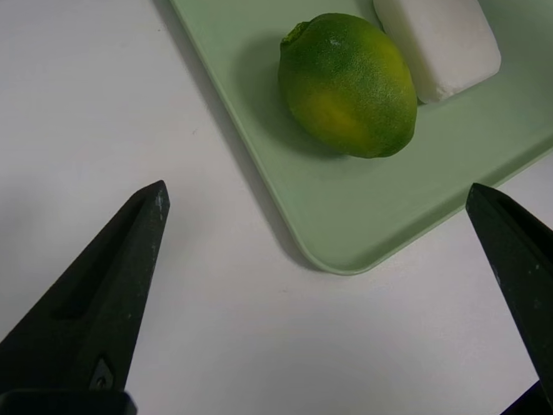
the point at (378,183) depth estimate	0.258 meters
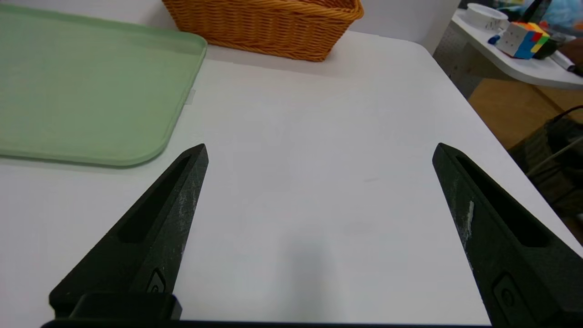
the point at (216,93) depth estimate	0.358 meters
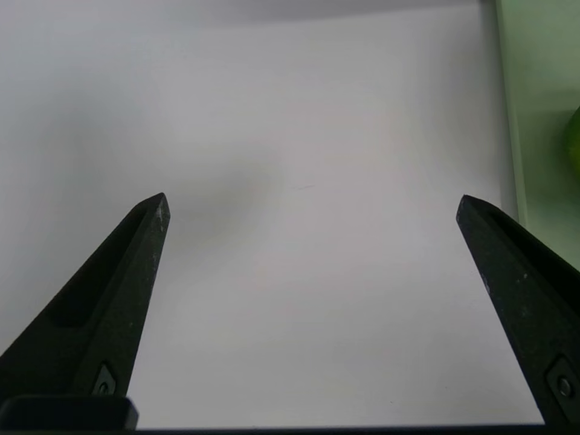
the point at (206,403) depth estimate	0.279 meters
